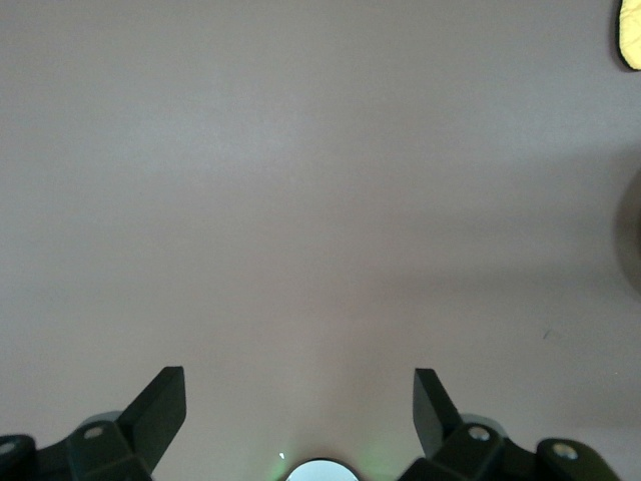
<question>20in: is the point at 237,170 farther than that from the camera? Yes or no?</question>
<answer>yes</answer>
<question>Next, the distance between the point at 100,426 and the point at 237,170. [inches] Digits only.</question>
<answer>22.0</answer>
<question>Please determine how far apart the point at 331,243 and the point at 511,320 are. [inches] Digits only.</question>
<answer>13.1</answer>
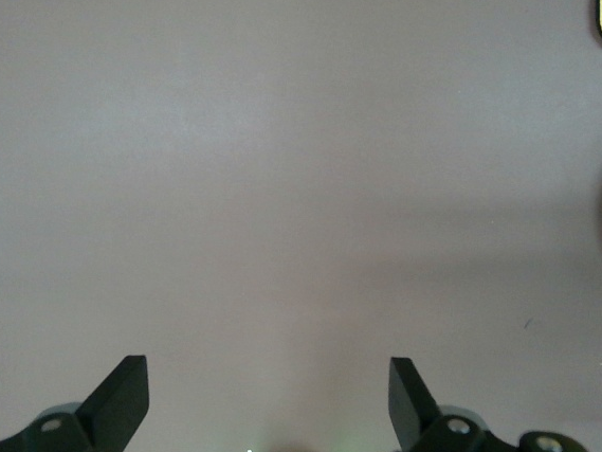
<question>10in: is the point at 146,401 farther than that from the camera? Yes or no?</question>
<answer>no</answer>
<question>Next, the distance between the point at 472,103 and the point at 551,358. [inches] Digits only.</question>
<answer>17.0</answer>
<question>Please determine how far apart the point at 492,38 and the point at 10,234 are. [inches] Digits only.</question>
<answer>32.4</answer>
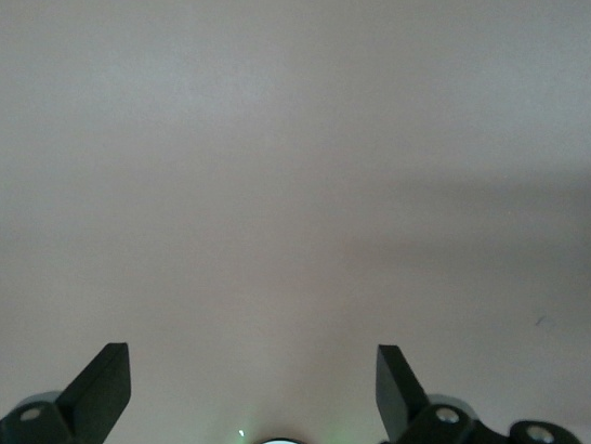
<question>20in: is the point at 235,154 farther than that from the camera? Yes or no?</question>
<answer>yes</answer>
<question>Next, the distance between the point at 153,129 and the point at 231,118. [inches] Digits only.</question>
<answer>4.8</answer>
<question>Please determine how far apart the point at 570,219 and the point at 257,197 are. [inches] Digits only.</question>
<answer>18.1</answer>
